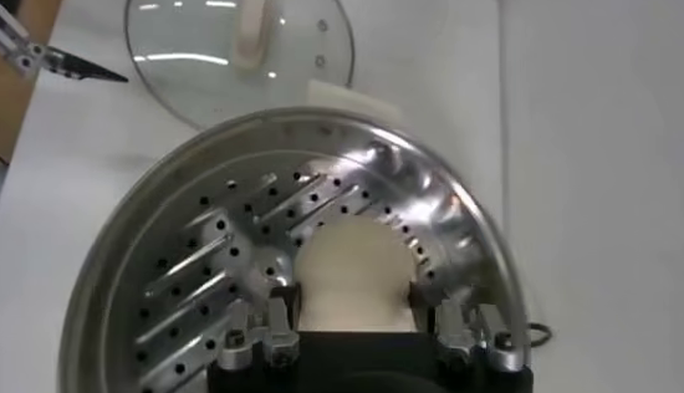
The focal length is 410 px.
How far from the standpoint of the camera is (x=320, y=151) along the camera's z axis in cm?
32.6

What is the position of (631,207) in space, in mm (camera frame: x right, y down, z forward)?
(290, 11, 414)

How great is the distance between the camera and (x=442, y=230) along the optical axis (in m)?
0.319

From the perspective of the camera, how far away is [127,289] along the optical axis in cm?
26.7

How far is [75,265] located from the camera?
1.305 ft

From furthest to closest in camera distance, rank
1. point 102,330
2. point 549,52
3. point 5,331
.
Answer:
point 549,52
point 5,331
point 102,330

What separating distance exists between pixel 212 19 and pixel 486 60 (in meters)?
0.401

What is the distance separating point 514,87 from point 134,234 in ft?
1.821

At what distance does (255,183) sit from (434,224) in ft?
0.473

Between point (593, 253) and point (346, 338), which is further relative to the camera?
point (593, 253)

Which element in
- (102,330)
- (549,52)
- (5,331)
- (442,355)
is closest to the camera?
(442,355)

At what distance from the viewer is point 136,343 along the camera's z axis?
0.271 meters

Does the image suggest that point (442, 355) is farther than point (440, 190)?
No

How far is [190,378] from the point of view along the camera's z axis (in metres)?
0.279

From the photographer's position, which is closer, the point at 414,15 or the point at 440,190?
the point at 440,190

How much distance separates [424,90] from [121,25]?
0.390 meters

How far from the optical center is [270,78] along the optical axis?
505 millimetres

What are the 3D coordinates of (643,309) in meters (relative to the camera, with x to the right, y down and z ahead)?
(0.285, 0.106, 0.389)

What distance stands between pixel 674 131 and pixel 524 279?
239 mm

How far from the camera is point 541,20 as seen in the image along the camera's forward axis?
1.895 ft

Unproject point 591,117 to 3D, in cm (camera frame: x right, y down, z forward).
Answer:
(28.6, -9.1, 47.5)

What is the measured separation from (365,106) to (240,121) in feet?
0.321

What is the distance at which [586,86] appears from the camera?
487 millimetres
